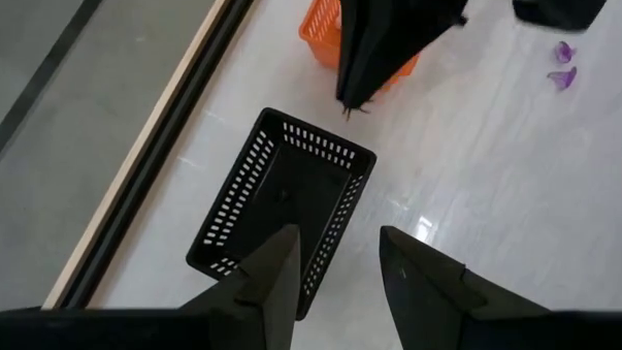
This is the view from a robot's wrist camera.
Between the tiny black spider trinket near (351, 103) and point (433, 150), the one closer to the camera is the tiny black spider trinket near (351, 103).
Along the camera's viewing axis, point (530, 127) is 35 cm out.
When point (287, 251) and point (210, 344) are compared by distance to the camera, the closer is point (210, 344).
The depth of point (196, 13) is 135 cm.
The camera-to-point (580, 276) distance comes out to 31 cm.
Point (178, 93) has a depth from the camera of 36 cm.
